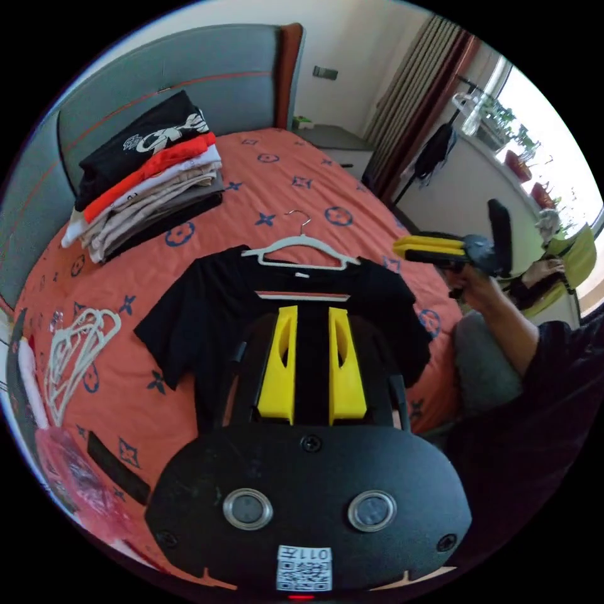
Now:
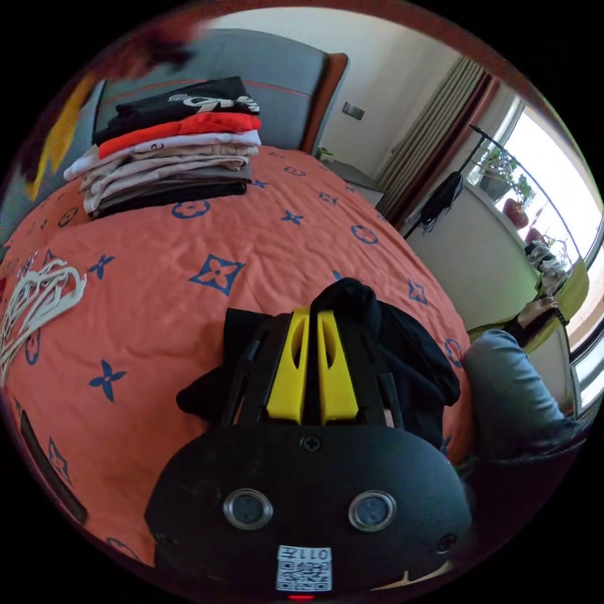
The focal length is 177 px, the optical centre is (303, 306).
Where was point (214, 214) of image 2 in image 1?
[199, 235]
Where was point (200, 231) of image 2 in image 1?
[192, 255]
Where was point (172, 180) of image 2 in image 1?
[156, 214]
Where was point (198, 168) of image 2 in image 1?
[174, 197]
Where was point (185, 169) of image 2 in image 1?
[163, 202]
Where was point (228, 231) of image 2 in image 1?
[213, 249]
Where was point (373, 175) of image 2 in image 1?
[361, 133]
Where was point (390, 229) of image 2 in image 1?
[369, 201]
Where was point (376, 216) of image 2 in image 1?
[355, 188]
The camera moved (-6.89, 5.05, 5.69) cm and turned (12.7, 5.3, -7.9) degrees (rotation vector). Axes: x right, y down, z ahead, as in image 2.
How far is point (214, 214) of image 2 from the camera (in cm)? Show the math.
Match in image 1: (199, 235)
Lens distortion: too large to triangulate
Estimated depth ≈ 25.2 cm
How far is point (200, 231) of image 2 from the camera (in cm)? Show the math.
Match in image 1: (192, 255)
Lens distortion: too large to triangulate
Estimated depth ≈ 22.4 cm
